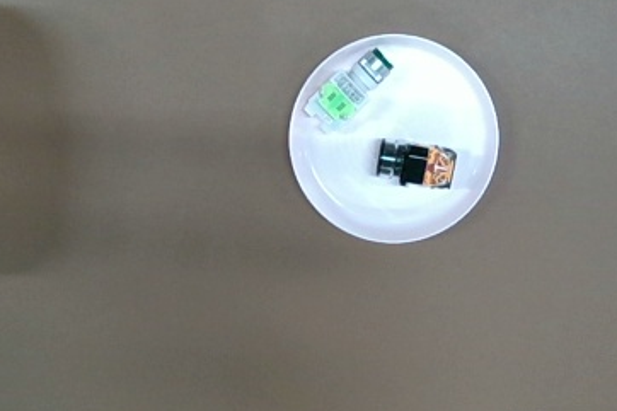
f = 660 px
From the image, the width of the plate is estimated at 18.4 centimeters.
